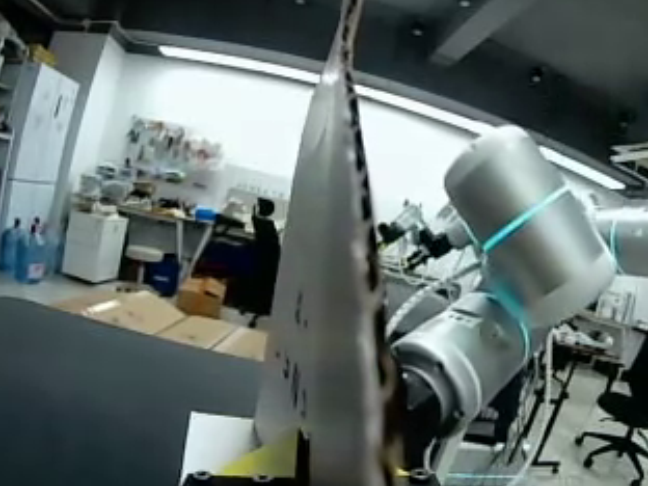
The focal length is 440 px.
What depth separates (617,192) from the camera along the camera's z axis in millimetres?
5522

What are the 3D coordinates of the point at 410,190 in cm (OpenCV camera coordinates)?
(100.9, -62.9, 507.1)

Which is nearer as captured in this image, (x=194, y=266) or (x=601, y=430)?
(x=601, y=430)

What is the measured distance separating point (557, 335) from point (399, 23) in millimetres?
3808

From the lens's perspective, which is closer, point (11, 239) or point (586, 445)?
point (586, 445)

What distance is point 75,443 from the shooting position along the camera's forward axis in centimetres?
33.4

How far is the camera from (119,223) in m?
3.754

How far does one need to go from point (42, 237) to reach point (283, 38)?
10.357ft

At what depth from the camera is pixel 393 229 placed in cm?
214.9

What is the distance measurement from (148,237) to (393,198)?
108.97 inches

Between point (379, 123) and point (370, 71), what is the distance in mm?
726

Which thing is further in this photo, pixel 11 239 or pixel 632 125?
pixel 632 125

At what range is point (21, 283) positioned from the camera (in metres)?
3.018

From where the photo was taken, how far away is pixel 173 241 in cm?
438.4

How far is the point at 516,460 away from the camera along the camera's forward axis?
1.571m

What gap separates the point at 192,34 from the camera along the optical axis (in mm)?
4318

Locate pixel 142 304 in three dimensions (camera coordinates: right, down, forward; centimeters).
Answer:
(-70.8, 23.2, 159.8)
